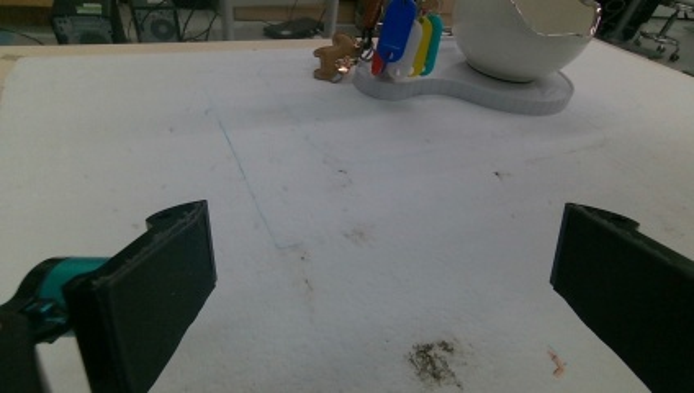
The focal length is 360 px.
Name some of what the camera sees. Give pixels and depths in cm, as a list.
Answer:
- white stand (467, 81): 34.9 cm

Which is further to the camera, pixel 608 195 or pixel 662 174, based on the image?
pixel 662 174

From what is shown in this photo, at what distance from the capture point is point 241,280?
0.164 m

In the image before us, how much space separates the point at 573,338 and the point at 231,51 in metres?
0.361

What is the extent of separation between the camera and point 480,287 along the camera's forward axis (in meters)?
0.180

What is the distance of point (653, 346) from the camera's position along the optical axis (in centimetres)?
6.5

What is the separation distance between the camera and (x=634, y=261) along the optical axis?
68 mm

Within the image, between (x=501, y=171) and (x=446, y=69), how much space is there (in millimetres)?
152

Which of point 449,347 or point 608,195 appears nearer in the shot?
point 449,347

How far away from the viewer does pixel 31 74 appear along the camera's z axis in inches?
10.66

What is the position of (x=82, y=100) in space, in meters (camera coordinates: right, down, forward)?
(-0.191, -0.069, 0.254)

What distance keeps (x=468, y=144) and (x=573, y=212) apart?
0.686 ft

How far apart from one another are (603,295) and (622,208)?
0.732ft

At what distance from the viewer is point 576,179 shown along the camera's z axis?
26.8 centimetres

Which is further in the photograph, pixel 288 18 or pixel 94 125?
pixel 288 18

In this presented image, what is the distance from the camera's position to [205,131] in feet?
0.809

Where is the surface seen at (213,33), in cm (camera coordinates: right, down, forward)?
(-70.9, -86.4, 187.3)

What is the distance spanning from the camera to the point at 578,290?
0.271 feet
